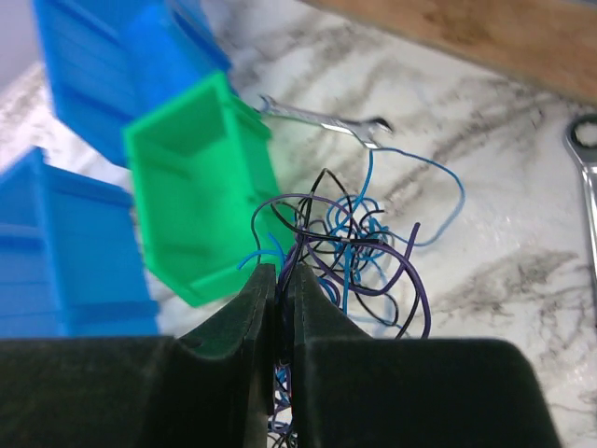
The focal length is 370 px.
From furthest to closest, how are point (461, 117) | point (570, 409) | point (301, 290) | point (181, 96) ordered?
point (181, 96) → point (461, 117) → point (570, 409) → point (301, 290)

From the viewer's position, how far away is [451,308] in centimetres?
29.0

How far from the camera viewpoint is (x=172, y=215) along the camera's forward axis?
35.9 centimetres

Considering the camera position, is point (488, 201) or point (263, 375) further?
point (488, 201)

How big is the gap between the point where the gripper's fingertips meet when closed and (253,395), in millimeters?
88

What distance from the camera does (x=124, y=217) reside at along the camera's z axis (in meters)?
0.43

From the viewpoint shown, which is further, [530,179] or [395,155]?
[395,155]

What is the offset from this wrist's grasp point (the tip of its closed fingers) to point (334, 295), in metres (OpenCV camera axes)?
(0.035, 0.041, 0.173)

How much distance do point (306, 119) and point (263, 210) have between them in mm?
126

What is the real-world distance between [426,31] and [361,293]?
0.23m

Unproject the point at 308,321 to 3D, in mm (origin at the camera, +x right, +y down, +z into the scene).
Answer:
(2, 23, 87)

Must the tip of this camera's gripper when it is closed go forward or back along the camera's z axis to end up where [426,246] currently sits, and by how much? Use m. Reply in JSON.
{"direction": "forward", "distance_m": 0.155}

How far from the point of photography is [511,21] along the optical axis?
289 millimetres

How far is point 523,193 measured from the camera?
28.1 cm

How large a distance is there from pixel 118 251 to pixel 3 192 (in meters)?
0.13

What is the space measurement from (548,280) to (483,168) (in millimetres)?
97

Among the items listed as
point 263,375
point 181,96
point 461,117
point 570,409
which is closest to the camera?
point 263,375

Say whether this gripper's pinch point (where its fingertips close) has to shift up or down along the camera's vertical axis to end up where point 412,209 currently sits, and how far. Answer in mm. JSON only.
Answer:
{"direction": "up", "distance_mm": 34}

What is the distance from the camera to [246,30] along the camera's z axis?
0.41m

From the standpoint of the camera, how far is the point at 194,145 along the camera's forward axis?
39.2 centimetres

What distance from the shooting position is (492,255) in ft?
0.93

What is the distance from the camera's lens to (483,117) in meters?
0.30

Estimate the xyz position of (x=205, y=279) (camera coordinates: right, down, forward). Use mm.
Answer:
(-87, 49, 332)

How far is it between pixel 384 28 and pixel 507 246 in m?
0.22

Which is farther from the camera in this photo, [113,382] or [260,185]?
[260,185]

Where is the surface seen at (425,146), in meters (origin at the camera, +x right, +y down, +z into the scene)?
(0.108, -0.069, 0.315)
